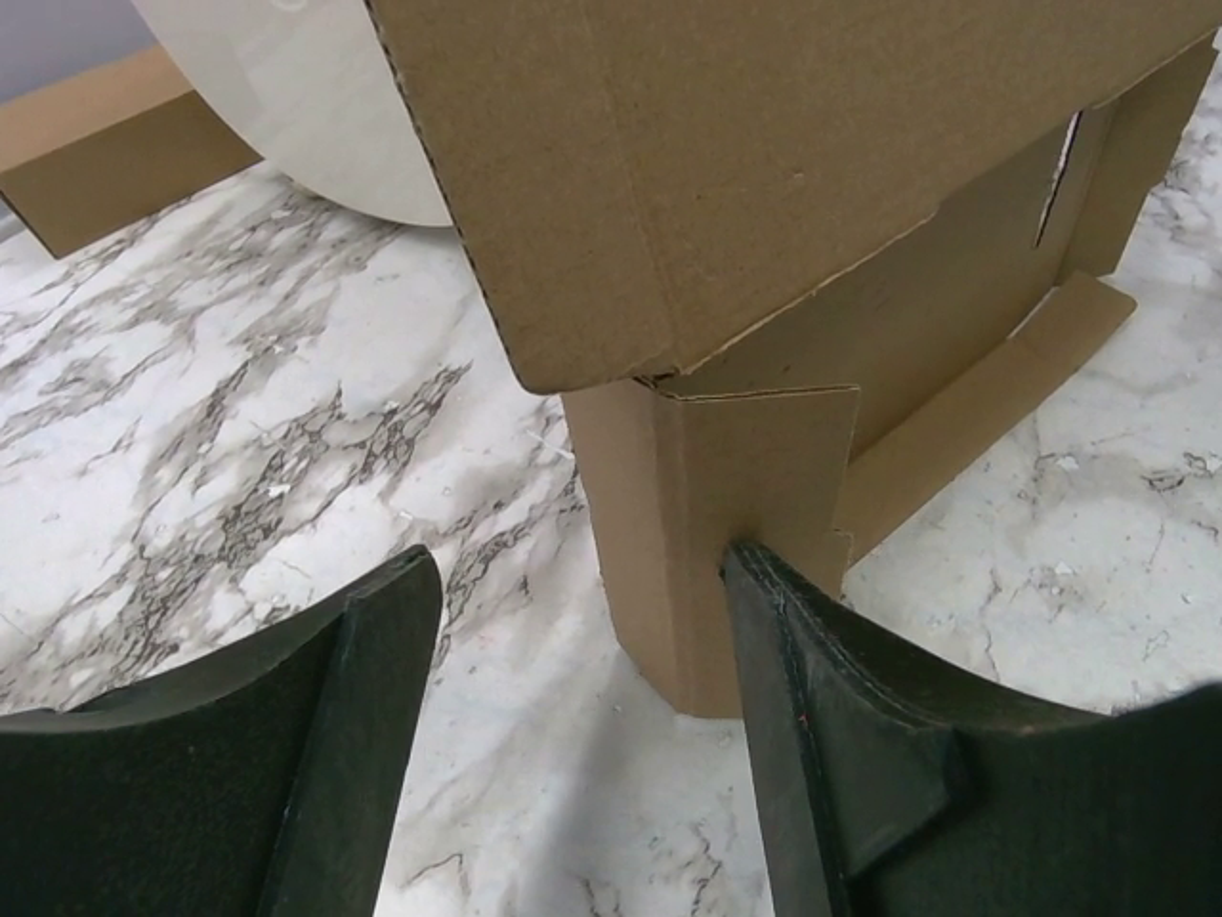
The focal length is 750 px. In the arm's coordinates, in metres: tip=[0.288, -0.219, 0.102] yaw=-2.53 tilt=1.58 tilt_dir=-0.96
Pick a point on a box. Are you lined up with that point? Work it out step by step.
Box: at (774, 230)
Going straight down, the gripper lands at: (581, 561)
Offset right in the image ≈ 0.040 m
Offset up in the image ≈ 0.016 m
Image right, in the arm's axes = (cos(yaw), sin(yaw)) = (cos(-2.53), sin(-2.53)) = (-0.819, -0.574)
Image up, in the arm's axes = (-sin(yaw), cos(yaw)) = (0.574, -0.819)
Move = offset right * image right + offset up * image up = 0.040 * (-0.819, -0.574) + 0.016 * (0.574, -0.819) = (-0.024, -0.036) m
New position = tip + move = (0.288, -0.219) + (-0.024, -0.036) = (0.264, -0.255) m
Distance to move = sqrt((-0.024)^2 + (-0.036)^2) = 0.043 m
Lined up (within 0.02 m)? 0.043 >= 0.02, so no
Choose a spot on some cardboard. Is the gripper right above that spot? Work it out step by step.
Cardboard: at (117, 142)
Going straight down, the gripper lands at: (581, 561)
Offset right in the image ≈ -0.270 m
Offset up in the image ≈ 0.319 m
Image right, in the arm's axes = (cos(yaw), sin(yaw)) = (cos(-2.53), sin(-2.53)) = (-0.819, -0.574)
Image up, in the arm's axes = (-sin(yaw), cos(yaw)) = (0.574, -0.819)
Move = offset right * image right + offset up * image up = -0.270 * (-0.819, -0.574) + 0.319 * (0.574, -0.819) = (0.404, -0.106) m
New position = tip + move = (0.288, -0.219) + (0.404, -0.106) = (0.692, -0.325) m
Distance to move = sqrt(0.404^2 + (-0.106)^2) = 0.418 m
Lined up (within 0.02 m)? 0.418 >= 0.02, so no
